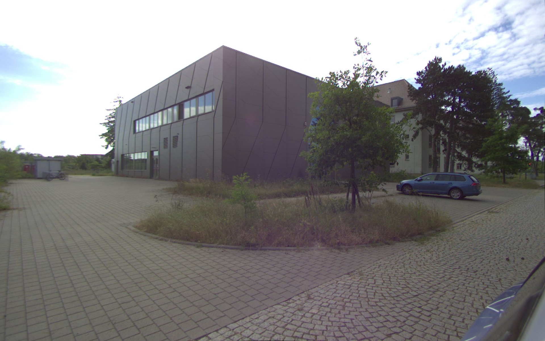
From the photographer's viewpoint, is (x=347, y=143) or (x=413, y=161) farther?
(x=413, y=161)

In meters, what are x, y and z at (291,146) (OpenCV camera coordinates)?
(2.10, -1.79, 25.59)

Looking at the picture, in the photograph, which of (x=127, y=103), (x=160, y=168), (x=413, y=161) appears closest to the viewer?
(x=160, y=168)

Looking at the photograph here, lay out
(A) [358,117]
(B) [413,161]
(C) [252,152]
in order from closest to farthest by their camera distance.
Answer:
(A) [358,117] < (C) [252,152] < (B) [413,161]

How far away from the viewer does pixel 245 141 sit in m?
22.1

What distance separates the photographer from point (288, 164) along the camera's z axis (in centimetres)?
2523

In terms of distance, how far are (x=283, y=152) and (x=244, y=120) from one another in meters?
4.84

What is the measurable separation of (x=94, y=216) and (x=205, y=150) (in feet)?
46.8

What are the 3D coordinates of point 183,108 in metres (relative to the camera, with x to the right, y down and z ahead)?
(-7.77, -5.12, 25.68)

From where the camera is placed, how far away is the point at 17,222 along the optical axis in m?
7.36

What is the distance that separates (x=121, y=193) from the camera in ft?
47.8

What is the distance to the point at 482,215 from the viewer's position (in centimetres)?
1017

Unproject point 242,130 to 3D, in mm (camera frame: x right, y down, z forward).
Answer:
(-2034, -2753, 21837)

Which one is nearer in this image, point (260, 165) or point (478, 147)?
point (260, 165)

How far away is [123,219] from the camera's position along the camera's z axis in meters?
7.87

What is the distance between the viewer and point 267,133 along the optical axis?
23589mm

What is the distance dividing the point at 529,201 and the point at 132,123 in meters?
38.5

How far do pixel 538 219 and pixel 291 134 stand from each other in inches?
725

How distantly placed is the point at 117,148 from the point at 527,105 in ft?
285

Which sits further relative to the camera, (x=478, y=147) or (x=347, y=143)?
(x=478, y=147)

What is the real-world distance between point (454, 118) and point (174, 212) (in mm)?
43107

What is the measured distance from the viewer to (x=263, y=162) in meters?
23.3

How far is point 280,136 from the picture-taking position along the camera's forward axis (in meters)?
24.6
